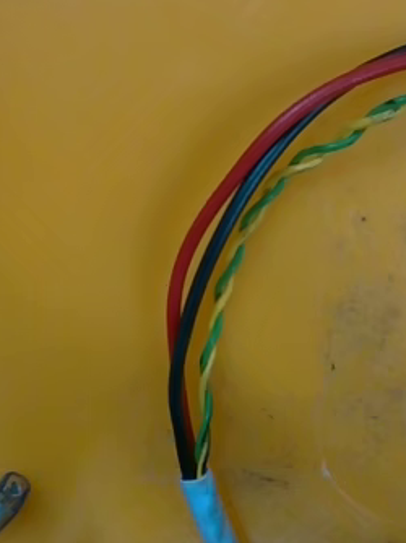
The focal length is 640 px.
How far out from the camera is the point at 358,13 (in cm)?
7.9

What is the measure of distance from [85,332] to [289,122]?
0.130 ft

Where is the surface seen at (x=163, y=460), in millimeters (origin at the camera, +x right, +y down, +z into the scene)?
(-6, 28, 94)

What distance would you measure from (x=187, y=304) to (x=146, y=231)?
0.44 inches

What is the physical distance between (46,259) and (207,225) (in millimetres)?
23

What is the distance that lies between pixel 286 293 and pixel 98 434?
34 millimetres

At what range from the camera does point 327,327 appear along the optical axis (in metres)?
0.089

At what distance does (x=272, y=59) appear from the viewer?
3.19 inches

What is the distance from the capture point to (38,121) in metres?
0.084

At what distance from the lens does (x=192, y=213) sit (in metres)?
0.086

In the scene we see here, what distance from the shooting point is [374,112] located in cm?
8.0

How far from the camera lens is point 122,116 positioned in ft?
0.274

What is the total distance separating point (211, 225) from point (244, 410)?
1.08 inches

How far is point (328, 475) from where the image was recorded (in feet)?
0.307

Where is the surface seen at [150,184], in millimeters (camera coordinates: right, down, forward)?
(-7, -11, 85)

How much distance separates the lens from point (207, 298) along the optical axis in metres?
0.088

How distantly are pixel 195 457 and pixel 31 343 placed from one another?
0.028 metres

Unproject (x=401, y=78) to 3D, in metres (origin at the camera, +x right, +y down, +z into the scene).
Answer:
(0.025, -0.025, 0.081)
